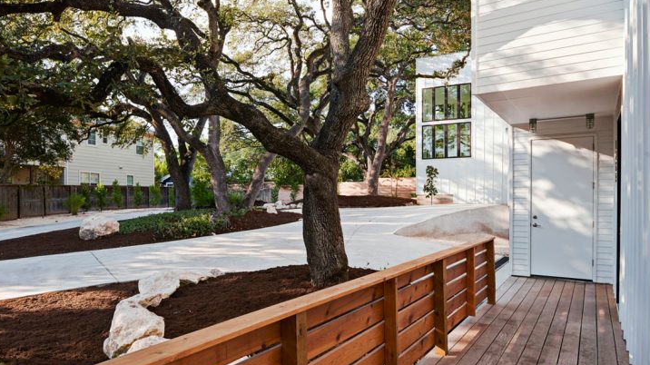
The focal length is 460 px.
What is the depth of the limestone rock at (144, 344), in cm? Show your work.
Opposite edges: (125, 352), (167, 338)
True size ≈ 36.7 cm
Apparent size = √((167 - 125)² + (352 - 338)²) = 44 px
Depth = focal length × true size / apparent size = 460 × 36.7 / 44 = 383.7 cm
